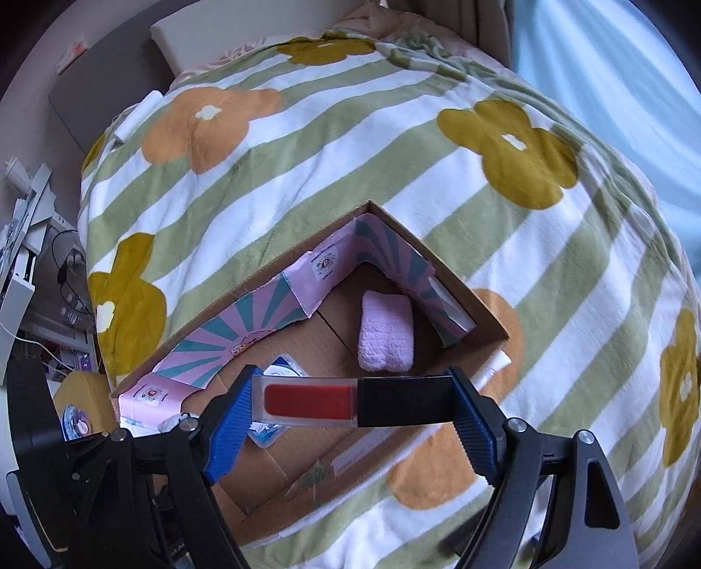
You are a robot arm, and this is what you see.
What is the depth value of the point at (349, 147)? About 35.1 centimetres.
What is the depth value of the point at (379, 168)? About 33.6 centimetres.
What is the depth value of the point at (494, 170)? About 30.9 centimetres.
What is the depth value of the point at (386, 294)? About 27.1 centimetres.
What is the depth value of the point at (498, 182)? About 30.4 centimetres.
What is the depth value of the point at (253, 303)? About 21.9 centimetres.
